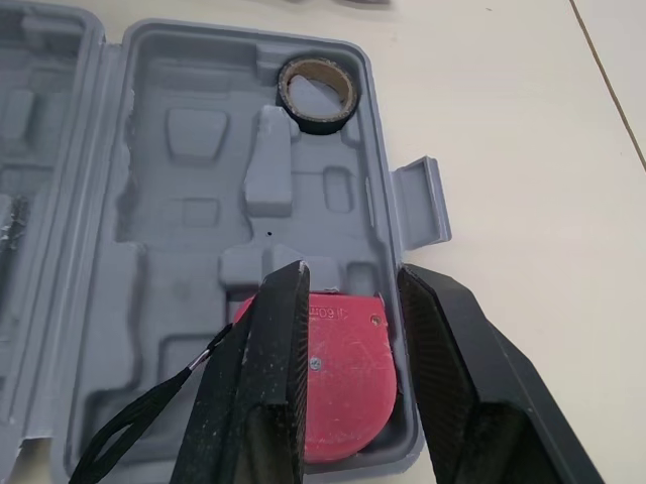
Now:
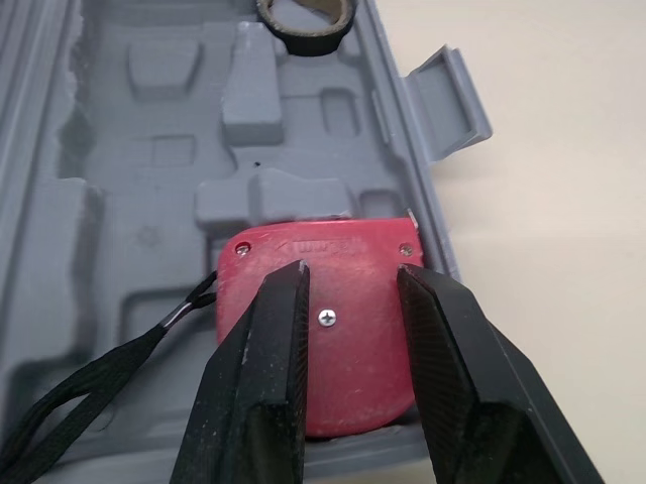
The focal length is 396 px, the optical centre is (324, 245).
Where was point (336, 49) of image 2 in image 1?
[340, 130]
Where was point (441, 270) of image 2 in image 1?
[400, 339]
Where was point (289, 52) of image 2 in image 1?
[301, 131]
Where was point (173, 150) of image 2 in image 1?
[202, 215]
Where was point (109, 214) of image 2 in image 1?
[151, 269]
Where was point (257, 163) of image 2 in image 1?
[269, 233]
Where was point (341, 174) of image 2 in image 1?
[334, 247]
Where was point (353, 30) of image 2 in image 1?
[356, 117]
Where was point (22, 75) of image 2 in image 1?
[87, 145]
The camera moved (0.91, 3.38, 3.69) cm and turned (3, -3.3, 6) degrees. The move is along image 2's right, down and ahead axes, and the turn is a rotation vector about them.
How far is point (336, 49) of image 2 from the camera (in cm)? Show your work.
Same point in image 1: (340, 130)
Lens distortion: small
Corrected for the turn = (340, 130) rotated by (-3, 3.3, -6) degrees = (352, 150)
Shift in y = 150 − 49 = 101 px
Pixels from centre = 150 − 245 = -95 px
Depth = (focal length × move down − pixels from centre × move ahead) ÷ shift = (396 × 3.38 − (-95) × 3.69) ÷ 101 = (1338.48 − (-350.55)) ÷ 101 = 1689.03 ÷ 101 = 16.7 cm
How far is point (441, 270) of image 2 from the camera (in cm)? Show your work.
Same point in image 1: (400, 339)
Lens distortion: small
Corrected for the turn = (400, 339) rotated by (-3, 3.3, -6) degrees = (436, 353)
Shift in y = 353 − 270 = 83 px
Pixels from centre = 353 − 245 = 108 px
Depth = (focal length × move down − pixels from centre × move ahead) ÷ shift = (396 × 3.38 − 108 × 3.69) ÷ 83 = (1338.48 − 398.52) ÷ 83 = 939.96 ÷ 83 = 11.3 cm
